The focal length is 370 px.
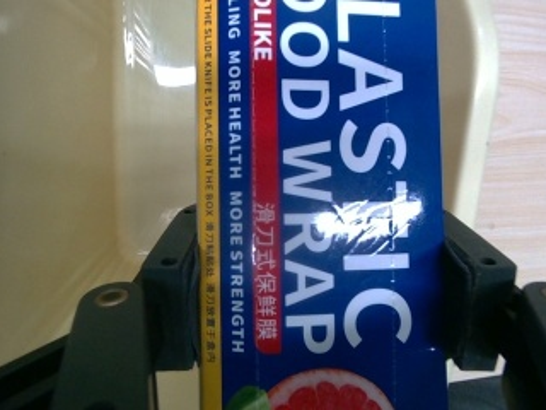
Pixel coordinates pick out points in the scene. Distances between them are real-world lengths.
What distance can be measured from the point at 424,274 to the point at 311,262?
2.5 centimetres

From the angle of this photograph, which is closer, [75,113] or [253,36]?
[253,36]

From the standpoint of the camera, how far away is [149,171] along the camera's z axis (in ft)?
0.821

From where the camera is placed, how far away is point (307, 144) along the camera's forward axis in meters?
0.080

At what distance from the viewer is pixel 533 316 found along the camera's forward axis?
6.3 cm

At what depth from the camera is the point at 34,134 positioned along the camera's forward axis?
139 millimetres

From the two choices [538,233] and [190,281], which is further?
[538,233]

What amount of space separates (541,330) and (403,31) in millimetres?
66

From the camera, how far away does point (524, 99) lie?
0.293 metres

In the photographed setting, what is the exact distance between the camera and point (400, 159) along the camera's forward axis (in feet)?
0.270

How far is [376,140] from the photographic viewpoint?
0.082 m

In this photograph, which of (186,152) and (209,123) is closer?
(209,123)

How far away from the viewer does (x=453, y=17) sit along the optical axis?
0.398 feet

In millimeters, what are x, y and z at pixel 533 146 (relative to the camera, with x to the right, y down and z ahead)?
(215, -49, 303)

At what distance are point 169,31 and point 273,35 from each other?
18.4 centimetres

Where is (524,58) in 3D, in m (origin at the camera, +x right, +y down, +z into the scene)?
(0.195, -0.113, 0.285)

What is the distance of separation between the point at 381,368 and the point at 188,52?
0.225 metres
